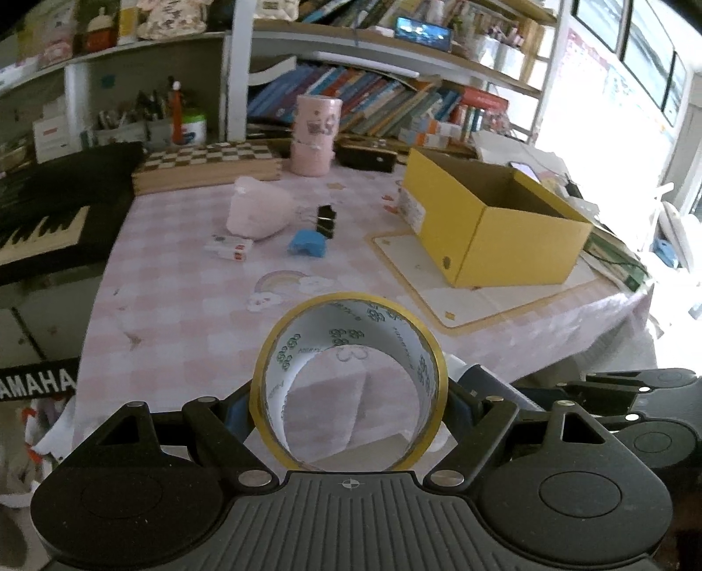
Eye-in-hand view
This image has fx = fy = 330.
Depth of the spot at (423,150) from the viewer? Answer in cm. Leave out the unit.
47.7

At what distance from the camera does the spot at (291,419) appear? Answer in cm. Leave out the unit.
29.1

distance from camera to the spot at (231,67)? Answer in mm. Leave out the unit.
506

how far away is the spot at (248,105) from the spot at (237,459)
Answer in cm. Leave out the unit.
80.4

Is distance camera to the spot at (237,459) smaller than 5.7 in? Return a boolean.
True

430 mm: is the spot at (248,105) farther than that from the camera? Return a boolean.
True

